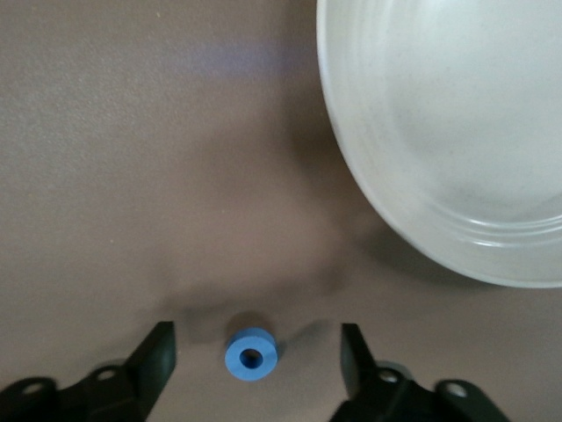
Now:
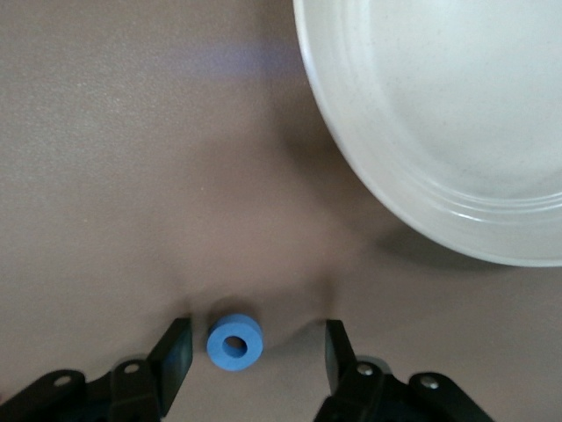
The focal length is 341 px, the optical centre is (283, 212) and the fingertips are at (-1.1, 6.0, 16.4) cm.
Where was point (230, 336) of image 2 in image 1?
[247, 349]
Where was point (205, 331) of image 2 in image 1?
[223, 343]
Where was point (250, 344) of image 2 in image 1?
[266, 356]
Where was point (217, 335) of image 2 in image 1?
[235, 348]
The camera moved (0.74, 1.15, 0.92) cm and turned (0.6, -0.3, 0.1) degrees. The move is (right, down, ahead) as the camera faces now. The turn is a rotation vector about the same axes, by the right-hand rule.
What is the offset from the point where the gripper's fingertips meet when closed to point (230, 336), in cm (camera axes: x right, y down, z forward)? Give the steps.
Match in image 1: (247, 349)
Lens distortion: small
Corrected for the turn = (247, 349) rotated by (-0.6, 0.3, -0.1) degrees = (249, 353)
Disparity in x = 249 - 230 = 19 px
Pixels from centre = 249 - 283 = -34 px
Depth = (focal length · move right - pixels from centre · move ahead) / disparity = (341 · 0.74 - (-34) · 0.92) / 19 = (252.34 - (-31.28)) / 19 = 283.62 / 19 = 14.9 cm
Right of the camera = (x - centre x) · depth / focal length = (230 - 283) · 14.9 / 341 = -2.3 cm
Down from the camera = (y - centre y) · depth / focal length = (336 - 212) · 14.9 / 341 = 5.4 cm
Offset = (right, down, depth) - fingertips = (-2.3, 5.4, 14.9) - (-1.1, 6.0, 16.4) = (-1.2, -0.6, -1.5) cm
Would the fingertips close on that exact spot? yes
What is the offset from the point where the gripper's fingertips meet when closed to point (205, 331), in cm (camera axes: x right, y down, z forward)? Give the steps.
Match in image 1: (223, 343)
Lens distortion: small
Corrected for the turn = (223, 343) rotated by (-0.6, 0.3, -0.1) degrees = (225, 347)
Disparity in x = 225 - 205 = 20 px
Pixels from centre = 225 - 283 = -58 px
Depth = (focal length · move right - pixels from centre · move ahead) / disparity = (341 · 0.74 - (-58) · 0.92) / 20 = (252.34 - (-53.36)) / 20 = 305.7 / 20 = 15.3 cm
Right of the camera = (x - centre x) · depth / focal length = (205 - 283) · 15.3 / 341 = -3.5 cm
Down from the camera = (y - centre y) · depth / focal length = (331 - 212) · 15.3 / 341 = 5.3 cm
Offset = (right, down, depth) - fingertips = (-3.5, 5.3, 15.3) - (-1.1, 6.0, 16.4) = (-2.4, -0.7, -1.1) cm
Would the fingertips close on that exact spot? maybe
